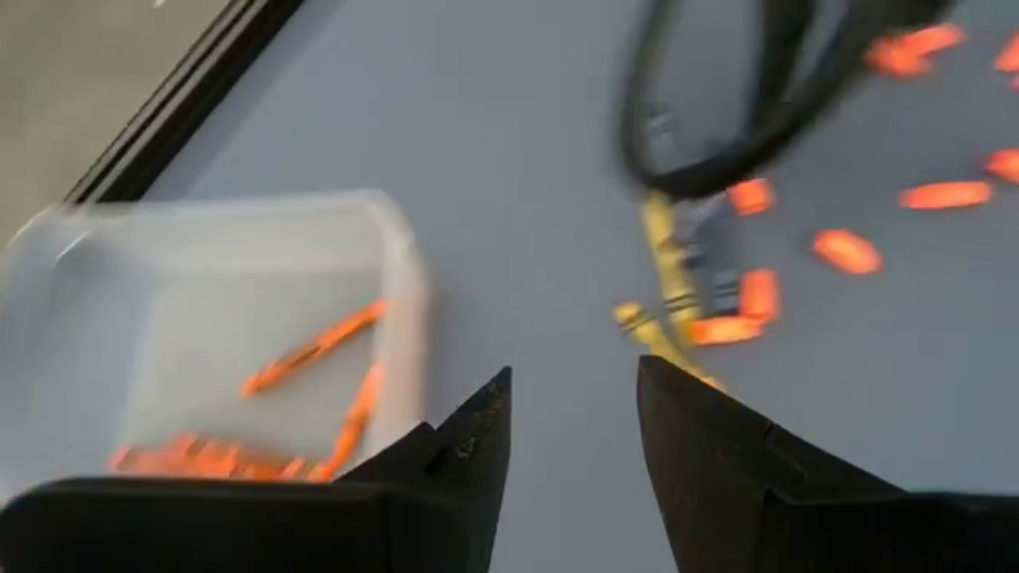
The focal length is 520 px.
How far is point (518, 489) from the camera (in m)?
0.228
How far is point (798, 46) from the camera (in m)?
0.214
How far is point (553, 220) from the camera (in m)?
0.262
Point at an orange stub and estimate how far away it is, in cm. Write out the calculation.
Location: (844, 247)
Edges: (816, 235), (880, 267)
Apparent span = √((880 − 816)² + (267 − 235)²) = 72 px
Physical span ≈ 3.0 cm
Distance = focal length × physical span ÷ apparent span = 520 × 3.0 ÷ 72 = 21.7 cm
